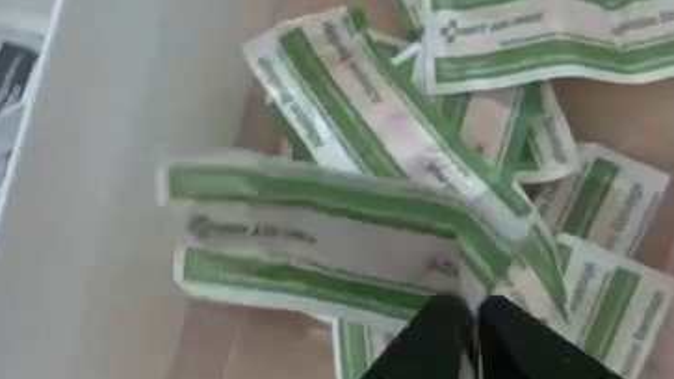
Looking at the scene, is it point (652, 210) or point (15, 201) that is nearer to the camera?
point (15, 201)

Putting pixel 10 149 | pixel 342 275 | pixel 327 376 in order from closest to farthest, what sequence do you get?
pixel 342 275, pixel 327 376, pixel 10 149

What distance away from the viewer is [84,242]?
14.1cm

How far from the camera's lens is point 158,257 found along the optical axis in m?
0.17

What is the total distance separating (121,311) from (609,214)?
12.7 cm

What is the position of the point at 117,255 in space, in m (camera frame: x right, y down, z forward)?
(-0.052, 0.016, 0.152)

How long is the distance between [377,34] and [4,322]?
0.374 feet

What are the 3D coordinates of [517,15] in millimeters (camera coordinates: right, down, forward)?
(46, -45, 152)

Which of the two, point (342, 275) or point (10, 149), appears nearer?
point (342, 275)

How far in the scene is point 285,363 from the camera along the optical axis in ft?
0.61

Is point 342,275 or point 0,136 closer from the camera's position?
point 342,275

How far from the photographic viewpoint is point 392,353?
0.259ft

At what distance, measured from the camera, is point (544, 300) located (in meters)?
0.13

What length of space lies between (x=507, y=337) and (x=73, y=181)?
97 millimetres

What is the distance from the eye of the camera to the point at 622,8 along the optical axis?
15.6 centimetres

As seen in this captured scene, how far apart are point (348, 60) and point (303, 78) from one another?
0.51 inches

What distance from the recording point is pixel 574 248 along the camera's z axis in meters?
0.14

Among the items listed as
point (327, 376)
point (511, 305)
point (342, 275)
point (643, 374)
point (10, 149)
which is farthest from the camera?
point (10, 149)

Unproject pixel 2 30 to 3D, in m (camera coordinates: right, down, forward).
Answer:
(-0.117, -0.056, 0.232)

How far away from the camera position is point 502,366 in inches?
3.21

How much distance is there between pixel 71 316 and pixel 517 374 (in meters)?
0.11

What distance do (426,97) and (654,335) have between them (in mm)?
85

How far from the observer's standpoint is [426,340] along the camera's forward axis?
0.08 meters
